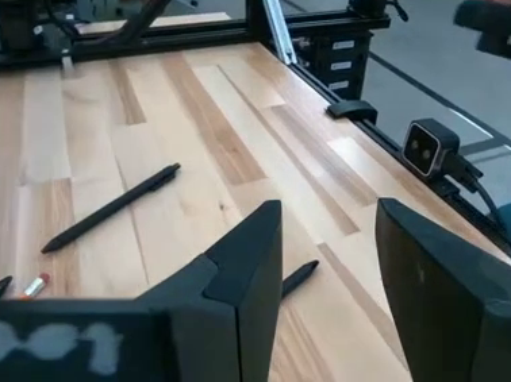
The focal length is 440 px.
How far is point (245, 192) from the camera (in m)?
0.42
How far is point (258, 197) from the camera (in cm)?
41.6
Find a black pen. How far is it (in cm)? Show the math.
Location: (162, 177)
Edge pixels: (42, 251), (179, 167)
Size in pixels = √((179 - 42)² + (251 - 167)²) = 161 px
True size ≈ 14.1 cm
Depth = focal length × true size / size in pixels = 440 × 14.1 / 161 = 38.5 cm
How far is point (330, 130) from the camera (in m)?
0.53
